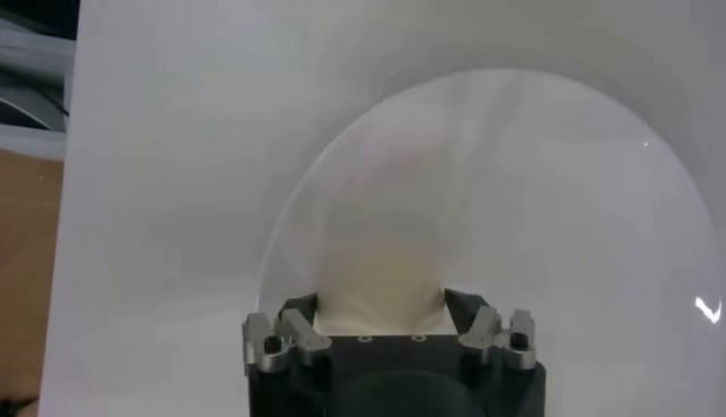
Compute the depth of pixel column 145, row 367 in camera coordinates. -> ~23.1 cm
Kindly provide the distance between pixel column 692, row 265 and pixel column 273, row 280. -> ~27.8 cm
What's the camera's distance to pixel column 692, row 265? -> ~25.1 cm
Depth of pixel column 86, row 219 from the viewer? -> ~22.3 cm
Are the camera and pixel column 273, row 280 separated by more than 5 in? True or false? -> true
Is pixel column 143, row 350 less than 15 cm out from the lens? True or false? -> false
